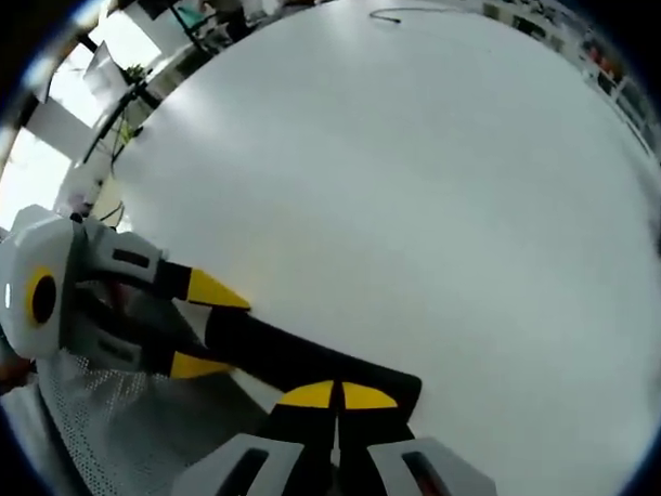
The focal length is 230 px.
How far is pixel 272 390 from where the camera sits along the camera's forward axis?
5.13 inches

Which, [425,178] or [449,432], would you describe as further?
[425,178]

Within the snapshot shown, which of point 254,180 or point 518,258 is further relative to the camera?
point 254,180

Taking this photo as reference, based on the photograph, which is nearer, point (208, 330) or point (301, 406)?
point (301, 406)

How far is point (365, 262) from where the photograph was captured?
14.6 cm

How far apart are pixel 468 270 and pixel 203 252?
0.209 m

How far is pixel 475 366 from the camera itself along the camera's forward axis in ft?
0.354

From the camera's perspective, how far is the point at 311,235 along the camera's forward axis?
0.161m

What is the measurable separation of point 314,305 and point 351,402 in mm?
77

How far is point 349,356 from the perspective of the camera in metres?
0.115

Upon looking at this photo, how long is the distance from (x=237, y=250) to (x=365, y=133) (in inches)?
5.76

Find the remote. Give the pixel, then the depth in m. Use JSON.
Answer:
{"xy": [301, 366], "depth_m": 0.119}

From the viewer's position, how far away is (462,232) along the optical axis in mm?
138

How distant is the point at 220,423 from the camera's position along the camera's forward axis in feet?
0.396

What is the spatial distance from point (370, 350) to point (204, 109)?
40.9 cm

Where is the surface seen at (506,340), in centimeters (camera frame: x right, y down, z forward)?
(11.5, 5.7, 10.7)

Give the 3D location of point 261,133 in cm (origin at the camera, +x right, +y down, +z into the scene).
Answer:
(-7.3, -12.4, 21.7)

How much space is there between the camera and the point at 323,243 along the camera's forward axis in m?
0.157
